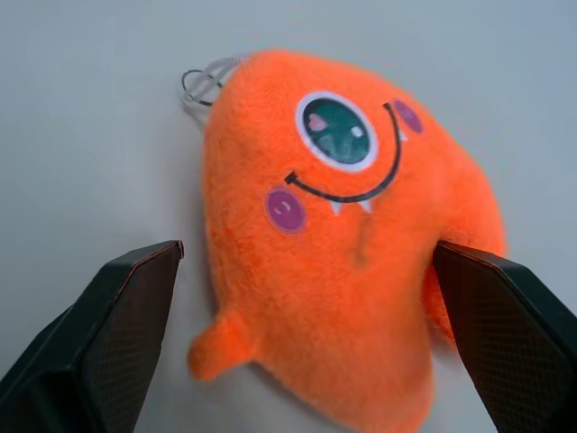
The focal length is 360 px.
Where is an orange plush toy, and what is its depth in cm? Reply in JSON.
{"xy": [337, 184], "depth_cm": 9.3}
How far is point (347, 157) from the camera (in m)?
0.096
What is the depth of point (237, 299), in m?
0.085
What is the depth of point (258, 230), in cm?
8.8
